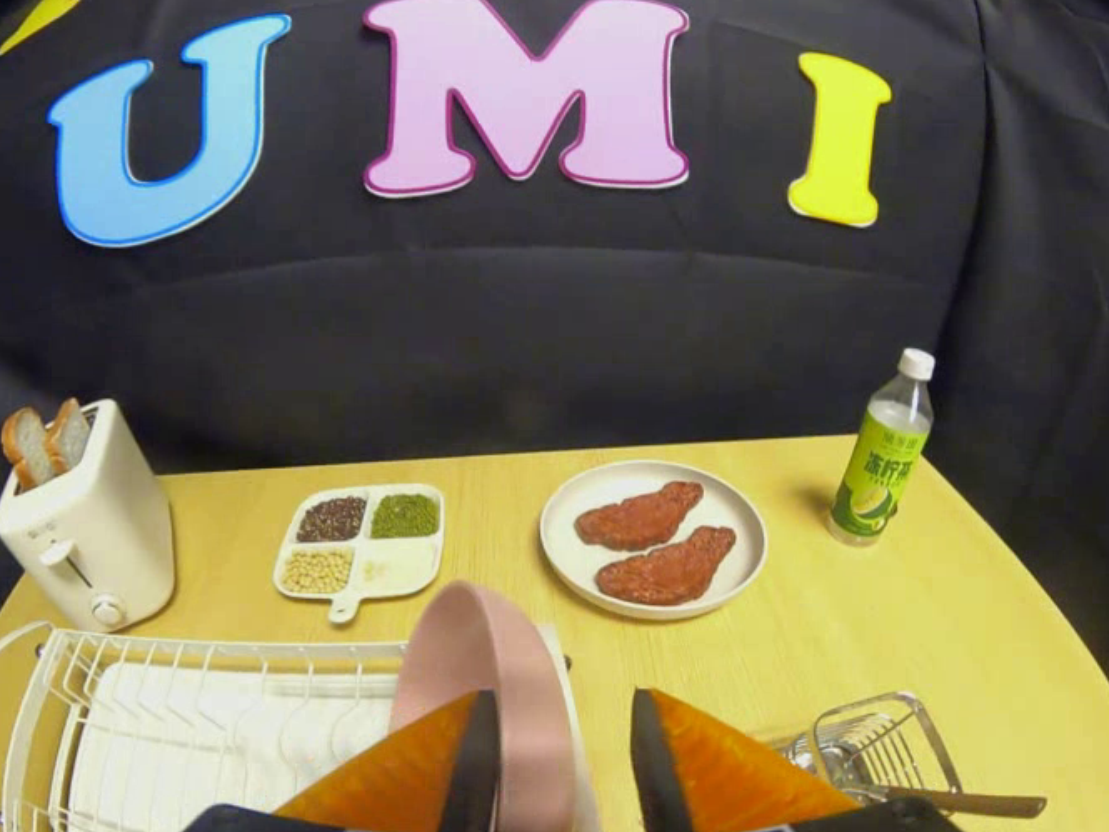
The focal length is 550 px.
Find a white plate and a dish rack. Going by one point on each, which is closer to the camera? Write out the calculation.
White plate: at (621, 479), depth ≈ 53.6 cm
Dish rack: at (169, 729), depth ≈ 28.6 cm
Depths: 28.6 < 53.6
Answer: dish rack
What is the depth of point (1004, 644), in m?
0.355
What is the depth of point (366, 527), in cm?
47.6
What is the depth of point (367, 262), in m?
0.485
